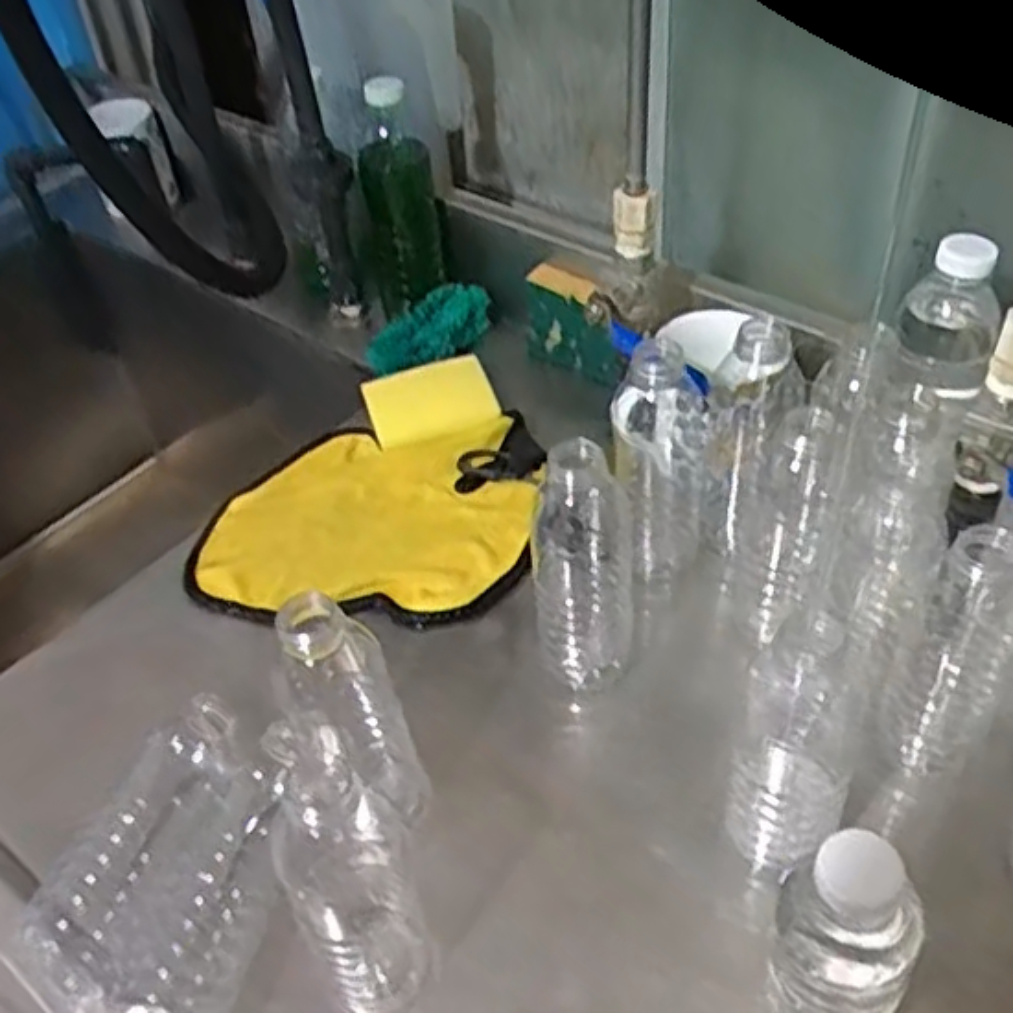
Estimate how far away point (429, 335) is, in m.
0.888
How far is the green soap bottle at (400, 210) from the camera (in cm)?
89.7
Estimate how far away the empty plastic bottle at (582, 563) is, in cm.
62.7
